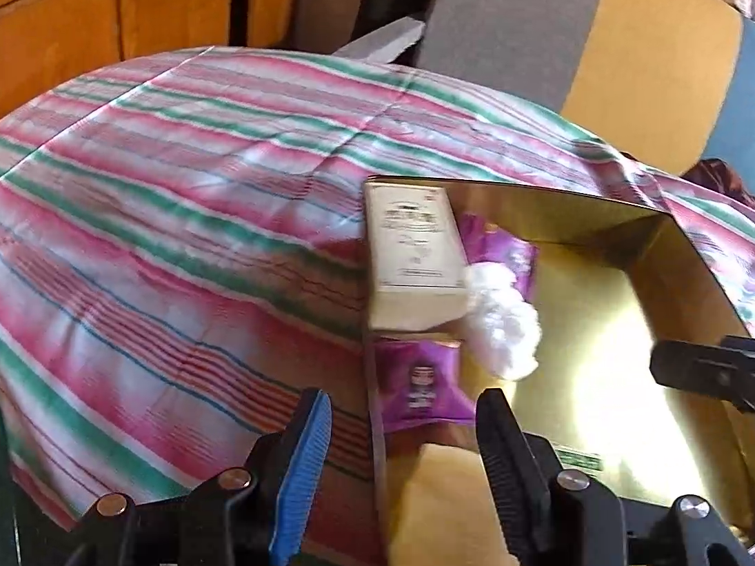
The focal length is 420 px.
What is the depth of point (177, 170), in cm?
33.2
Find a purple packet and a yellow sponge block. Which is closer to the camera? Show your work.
Purple packet: pixel (417, 371), depth ≈ 20.0 cm
Yellow sponge block: pixel (447, 552), depth ≈ 14.0 cm
Comparison: 14.0 < 20.0
Answer: yellow sponge block
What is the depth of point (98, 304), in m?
0.23
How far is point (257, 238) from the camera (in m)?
0.29
